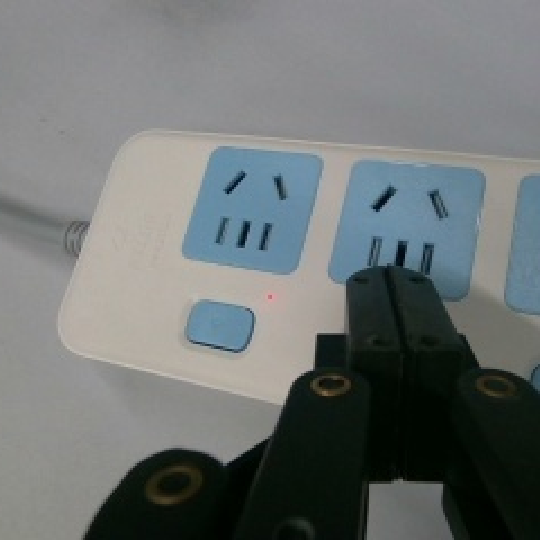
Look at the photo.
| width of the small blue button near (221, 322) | 0.4 inches |
